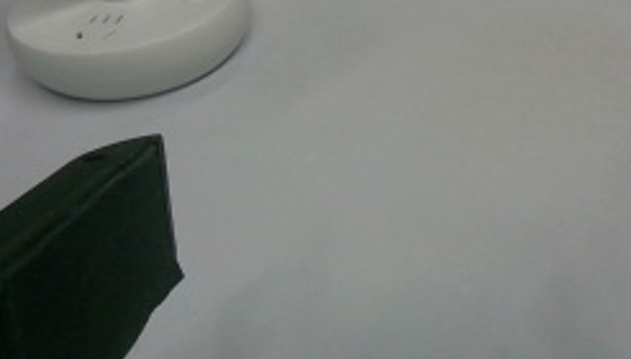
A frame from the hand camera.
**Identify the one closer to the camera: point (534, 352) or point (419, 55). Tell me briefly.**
Point (534, 352) is nearer.

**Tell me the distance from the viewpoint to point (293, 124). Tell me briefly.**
It's 0.256 m away.

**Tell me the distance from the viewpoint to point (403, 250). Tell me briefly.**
It's roughly 0.201 m from the lens.

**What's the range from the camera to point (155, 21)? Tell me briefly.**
Maybe 0.274 m.

